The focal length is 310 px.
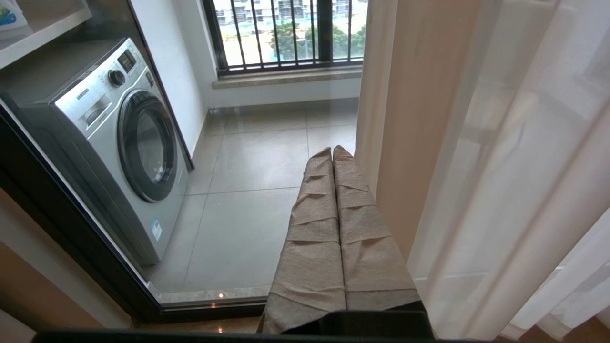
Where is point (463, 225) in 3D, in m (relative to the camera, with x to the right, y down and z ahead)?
(0.298, 0.094, 0.583)

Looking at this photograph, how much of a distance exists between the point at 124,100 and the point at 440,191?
1.073 meters

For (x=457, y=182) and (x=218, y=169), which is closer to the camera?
(x=457, y=182)

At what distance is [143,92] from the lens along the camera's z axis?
118.9 cm

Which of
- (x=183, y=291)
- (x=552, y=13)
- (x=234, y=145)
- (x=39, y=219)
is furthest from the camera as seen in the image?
(x=234, y=145)

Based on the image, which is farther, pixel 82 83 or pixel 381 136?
pixel 82 83

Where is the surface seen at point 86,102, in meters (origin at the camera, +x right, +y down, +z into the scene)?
(-0.660, -0.221, 0.913)

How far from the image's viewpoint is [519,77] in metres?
0.394

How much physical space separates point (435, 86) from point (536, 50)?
145 mm

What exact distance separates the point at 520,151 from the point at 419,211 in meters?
0.179

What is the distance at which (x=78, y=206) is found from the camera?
0.751 metres

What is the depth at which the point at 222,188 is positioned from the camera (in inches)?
62.06

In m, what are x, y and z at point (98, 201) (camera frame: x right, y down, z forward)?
(-0.688, 0.084, 1.007)

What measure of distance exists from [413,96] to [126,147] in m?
1.032

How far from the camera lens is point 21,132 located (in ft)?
2.000

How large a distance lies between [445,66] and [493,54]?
0.075 metres

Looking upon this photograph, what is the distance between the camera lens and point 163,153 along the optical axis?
4.404ft

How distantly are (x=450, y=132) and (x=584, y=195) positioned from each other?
11.72 inches

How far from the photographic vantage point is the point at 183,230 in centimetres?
142.7

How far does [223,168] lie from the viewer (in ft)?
5.505

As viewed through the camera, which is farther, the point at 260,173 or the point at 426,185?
the point at 260,173

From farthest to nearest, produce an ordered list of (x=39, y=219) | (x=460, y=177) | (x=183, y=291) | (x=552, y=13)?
(x=183, y=291)
(x=39, y=219)
(x=460, y=177)
(x=552, y=13)

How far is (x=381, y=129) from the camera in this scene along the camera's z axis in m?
0.395
